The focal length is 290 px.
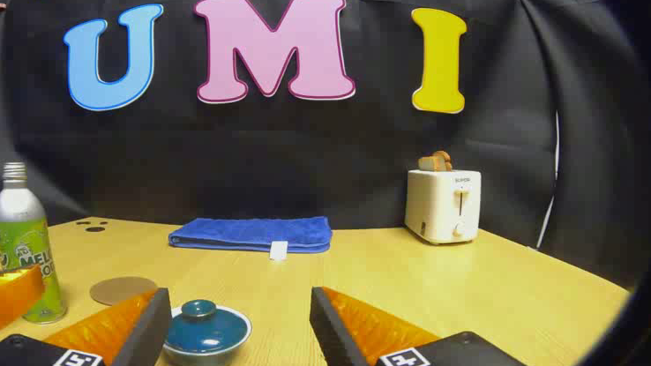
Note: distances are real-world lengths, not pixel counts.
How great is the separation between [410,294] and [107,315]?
37.5cm

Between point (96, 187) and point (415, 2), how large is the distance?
43.73 inches

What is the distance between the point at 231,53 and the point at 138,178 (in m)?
0.47

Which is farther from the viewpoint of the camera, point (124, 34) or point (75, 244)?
point (124, 34)

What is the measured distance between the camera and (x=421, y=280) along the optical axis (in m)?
0.41

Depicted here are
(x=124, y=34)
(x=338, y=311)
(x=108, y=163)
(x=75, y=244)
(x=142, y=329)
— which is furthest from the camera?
(x=108, y=163)

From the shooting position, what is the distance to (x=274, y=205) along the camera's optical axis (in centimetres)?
73.6

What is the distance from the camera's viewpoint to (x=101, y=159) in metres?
0.63

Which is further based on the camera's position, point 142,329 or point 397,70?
point 397,70

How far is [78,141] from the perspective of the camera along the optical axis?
59.2 cm

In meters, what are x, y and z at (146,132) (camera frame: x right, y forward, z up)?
(-0.468, 0.632, 0.155)

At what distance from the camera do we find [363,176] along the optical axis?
737mm

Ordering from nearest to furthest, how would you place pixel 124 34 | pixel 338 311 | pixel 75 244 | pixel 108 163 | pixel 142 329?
pixel 142 329
pixel 338 311
pixel 75 244
pixel 124 34
pixel 108 163

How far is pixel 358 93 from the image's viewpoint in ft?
2.18

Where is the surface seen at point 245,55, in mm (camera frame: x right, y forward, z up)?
(-177, 609, 357)

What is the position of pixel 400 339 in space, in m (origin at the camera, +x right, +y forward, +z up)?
(0.035, 0.095, -0.069)

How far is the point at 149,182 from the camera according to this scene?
674mm

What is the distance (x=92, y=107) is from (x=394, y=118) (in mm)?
830

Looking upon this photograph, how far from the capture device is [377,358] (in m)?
0.08

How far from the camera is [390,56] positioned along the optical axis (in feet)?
2.08

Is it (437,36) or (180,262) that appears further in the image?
(437,36)

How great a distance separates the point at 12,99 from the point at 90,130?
431 millimetres

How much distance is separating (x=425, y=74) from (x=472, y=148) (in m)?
0.25
